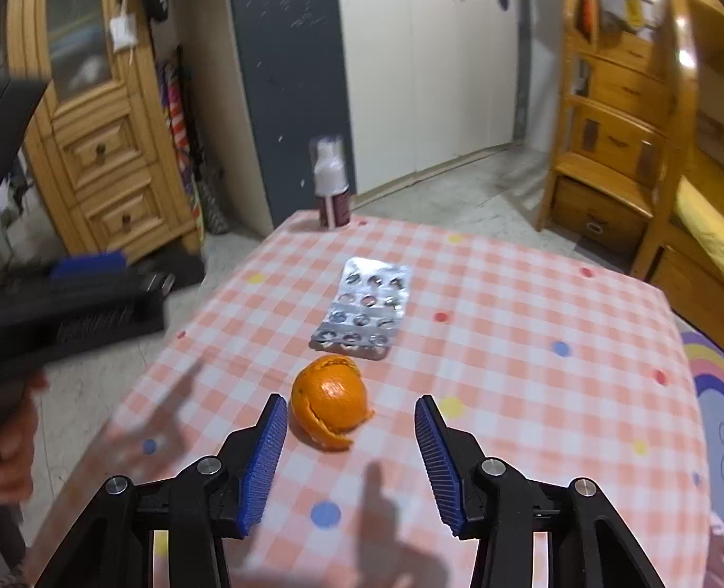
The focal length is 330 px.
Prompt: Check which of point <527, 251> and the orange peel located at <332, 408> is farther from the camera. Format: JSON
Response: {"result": "point <527, 251>"}

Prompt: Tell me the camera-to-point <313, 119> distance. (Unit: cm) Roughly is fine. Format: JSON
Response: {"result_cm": 95}

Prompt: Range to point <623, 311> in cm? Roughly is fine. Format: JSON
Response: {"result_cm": 22}

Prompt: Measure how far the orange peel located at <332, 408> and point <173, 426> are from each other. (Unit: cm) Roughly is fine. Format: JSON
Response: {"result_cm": 11}

